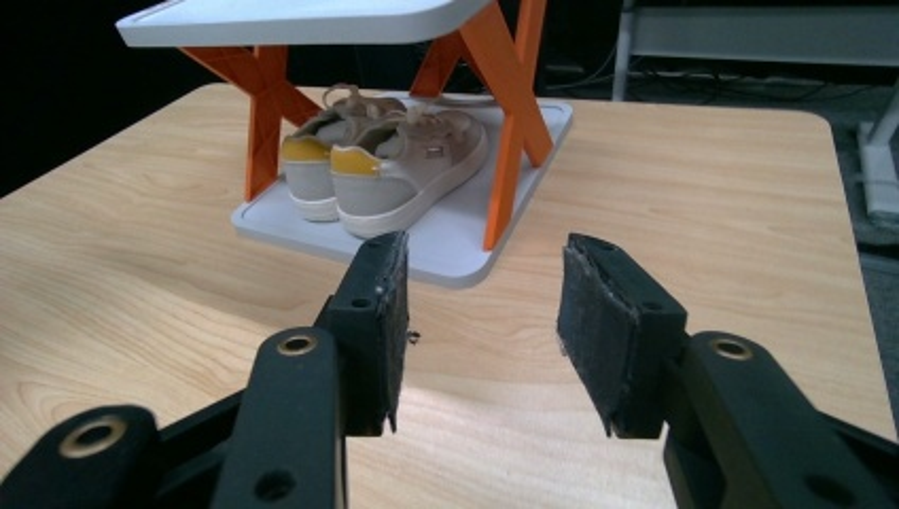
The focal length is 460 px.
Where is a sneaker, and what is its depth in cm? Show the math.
Position in the image: (338, 124)
Edges: (296, 203), (360, 96)
Size in pixels = √((360 − 296)² + (203 − 96)²) = 125 px
Actual size ≈ 10.3 cm
Depth = focal length × actual size / size in pixels = 460 × 10.3 / 125 = 37.9 cm
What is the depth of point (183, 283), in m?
0.359
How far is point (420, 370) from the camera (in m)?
0.268
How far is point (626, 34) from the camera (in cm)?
148.4
